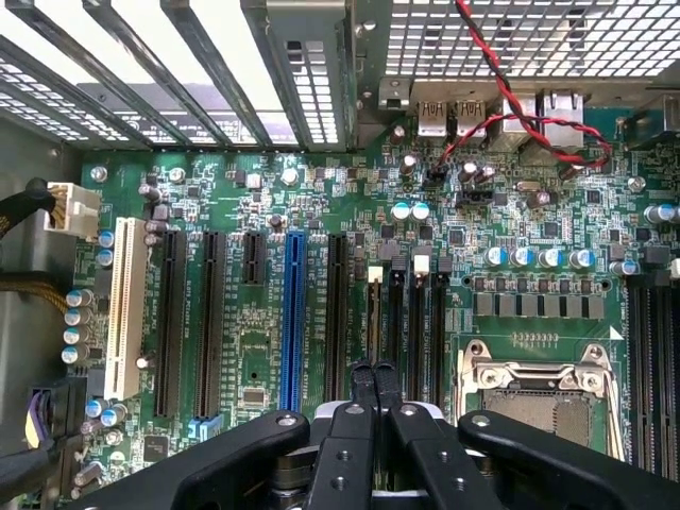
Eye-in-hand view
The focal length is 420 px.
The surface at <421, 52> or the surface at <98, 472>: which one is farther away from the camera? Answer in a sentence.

For the surface at <421, 52> versus the surface at <98, 472>, the deeper object is the surface at <98, 472>.

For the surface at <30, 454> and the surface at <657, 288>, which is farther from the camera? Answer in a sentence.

Checking the surface at <30, 454> against the surface at <657, 288>, the farther from the camera turns out to be the surface at <657, 288>.

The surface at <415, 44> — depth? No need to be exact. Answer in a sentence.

Along the camera's viewing axis, the surface at <415, 44> is 15 centimetres out.

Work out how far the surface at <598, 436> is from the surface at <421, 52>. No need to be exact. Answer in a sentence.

A string stretched from the surface at <598, 436> to the surface at <421, 52> would measure 19 centimetres.

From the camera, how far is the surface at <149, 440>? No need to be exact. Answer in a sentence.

The surface at <149, 440> has a depth from the camera of 20 centimetres.

